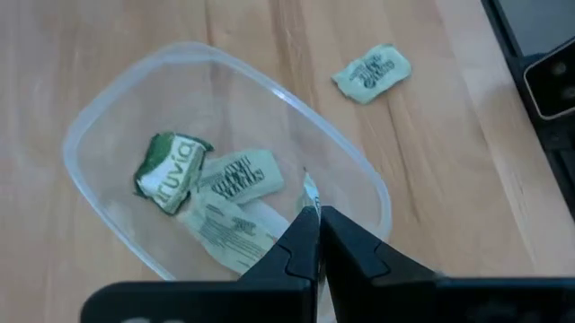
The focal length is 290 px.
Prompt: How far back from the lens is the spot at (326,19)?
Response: Roughly 21.9 centimetres from the viewpoint.

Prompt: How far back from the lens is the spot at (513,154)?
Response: Roughly 20.5 centimetres from the viewpoint.

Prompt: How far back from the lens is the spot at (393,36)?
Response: Roughly 22.2 centimetres from the viewpoint.

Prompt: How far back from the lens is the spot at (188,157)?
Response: Roughly 16.8 centimetres from the viewpoint.

